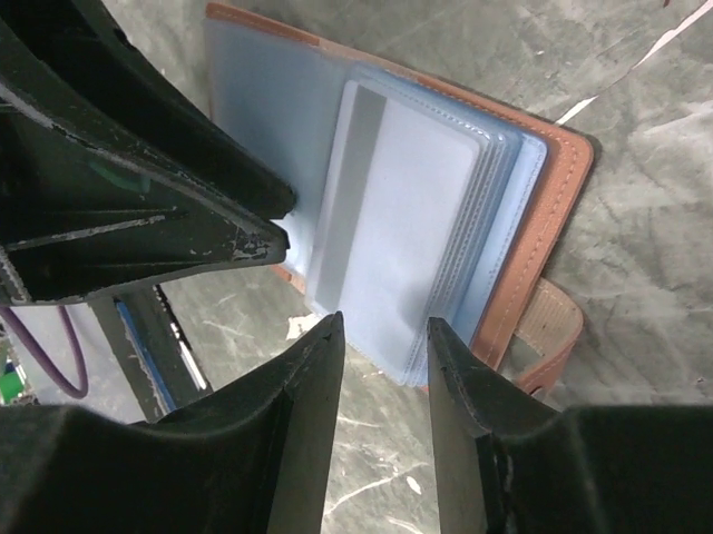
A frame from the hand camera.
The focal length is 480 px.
Between pixel x=468, y=406 and the credit cards near x=411, y=211, the distance is 82 mm.
From the viewpoint of this photo, pixel x=381, y=464 is 216 mm away.
Measured from the camera, the closer of pixel x=613, y=164 and the credit cards near x=411, y=211 is pixel x=613, y=164.
